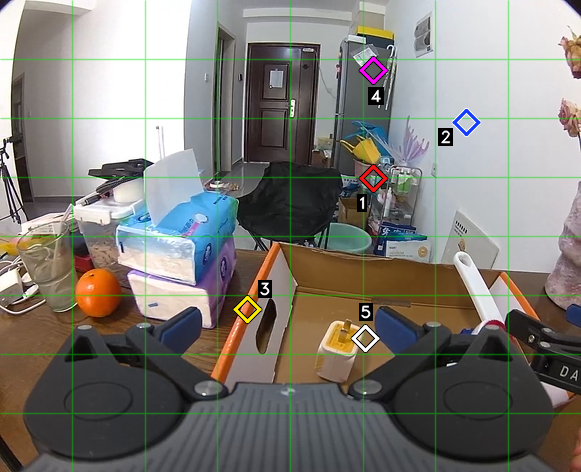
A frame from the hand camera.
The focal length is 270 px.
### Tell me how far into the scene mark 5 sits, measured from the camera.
Approximately 28.8 cm.

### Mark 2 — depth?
Approximately 110.3 cm.

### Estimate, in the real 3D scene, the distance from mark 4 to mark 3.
Approximately 281.6 cm.

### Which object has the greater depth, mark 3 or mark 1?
Mark 1.

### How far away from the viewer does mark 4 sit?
Approximately 223.1 cm.

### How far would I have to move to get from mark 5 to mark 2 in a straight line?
Approximately 138.7 cm.

